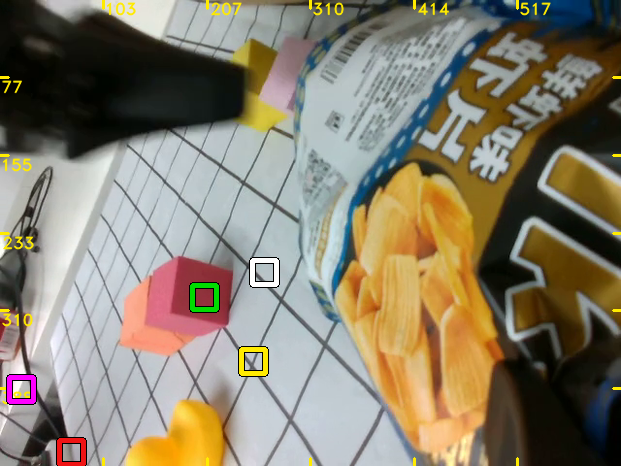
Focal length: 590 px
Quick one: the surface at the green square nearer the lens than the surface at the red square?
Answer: Yep.
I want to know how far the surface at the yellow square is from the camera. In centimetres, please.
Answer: 30.8 centimeters.
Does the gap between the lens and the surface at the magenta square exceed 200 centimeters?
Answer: Nope.
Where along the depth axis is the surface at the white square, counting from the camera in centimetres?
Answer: 32.2 centimeters.
